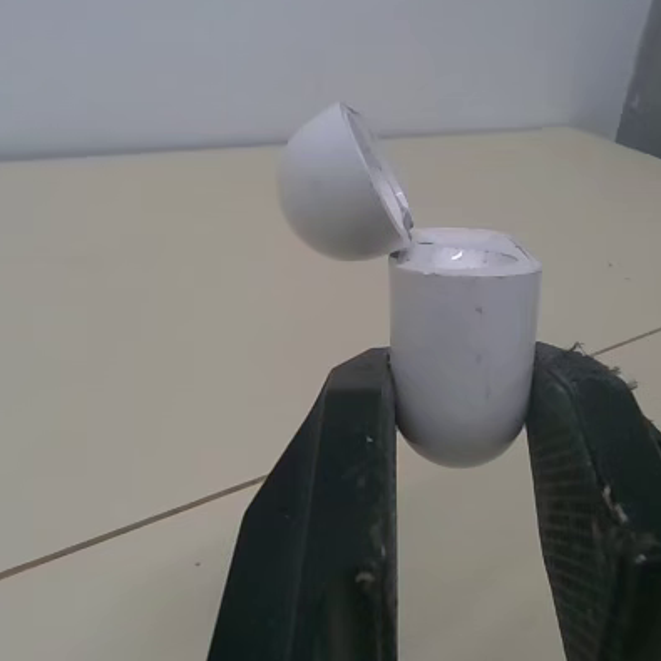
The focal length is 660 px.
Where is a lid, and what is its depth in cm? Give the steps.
Location: (343, 198)
Edges: (302, 127), (372, 257)
Span in pixels = √((372 − 302)² + (257 − 127)²) = 148 px
Real span ≈ 1.9 cm
Distance = focal length × real span ÷ span in pixels = 660 × 1.9 ÷ 148 = 8.5 cm
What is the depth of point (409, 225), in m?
0.088
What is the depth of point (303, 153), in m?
0.082
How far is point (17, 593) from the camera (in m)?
0.182
